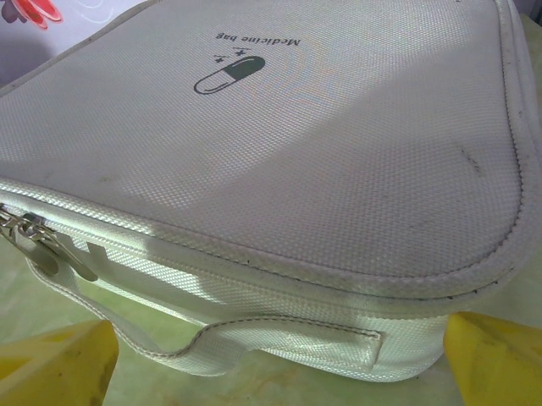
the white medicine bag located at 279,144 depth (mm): 120
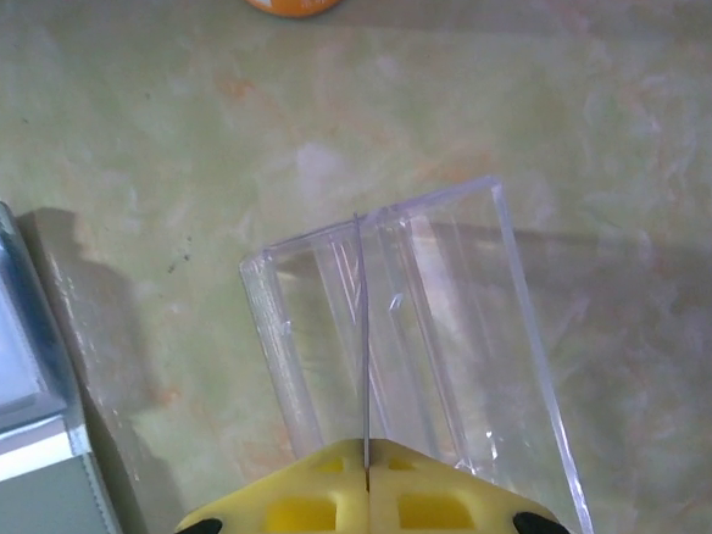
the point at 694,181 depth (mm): 187
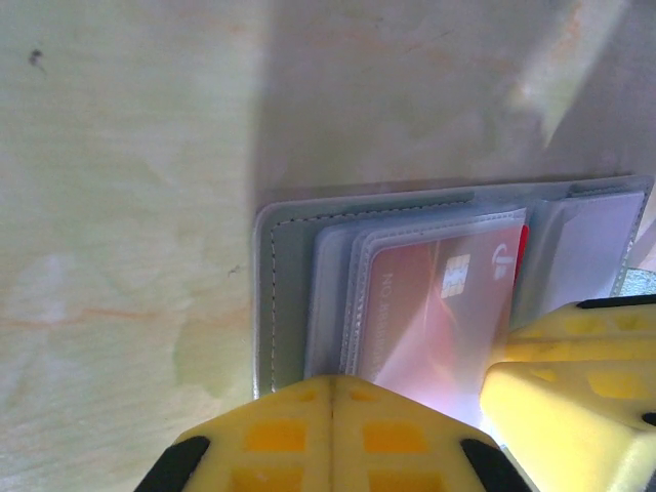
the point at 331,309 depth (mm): 84
